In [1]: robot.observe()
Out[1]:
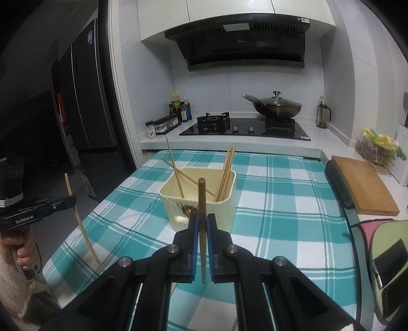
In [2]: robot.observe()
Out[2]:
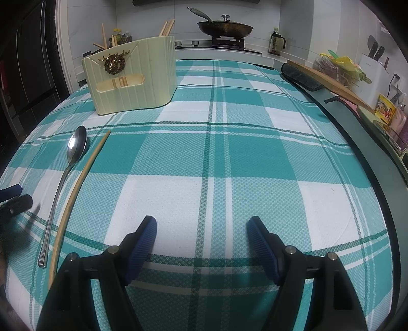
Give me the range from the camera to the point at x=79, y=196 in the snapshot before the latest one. 1970 millimeters
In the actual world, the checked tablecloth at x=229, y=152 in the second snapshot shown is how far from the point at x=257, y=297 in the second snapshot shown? 142 millimeters
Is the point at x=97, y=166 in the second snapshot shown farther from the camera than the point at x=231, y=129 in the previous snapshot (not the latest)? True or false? false
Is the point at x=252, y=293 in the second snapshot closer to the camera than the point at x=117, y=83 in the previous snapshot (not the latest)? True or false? true
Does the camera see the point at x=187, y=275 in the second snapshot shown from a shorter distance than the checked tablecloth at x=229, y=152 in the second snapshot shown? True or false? true
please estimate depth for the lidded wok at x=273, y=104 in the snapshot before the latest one 697 millimeters
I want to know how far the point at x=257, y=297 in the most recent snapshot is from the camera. 80 millimeters
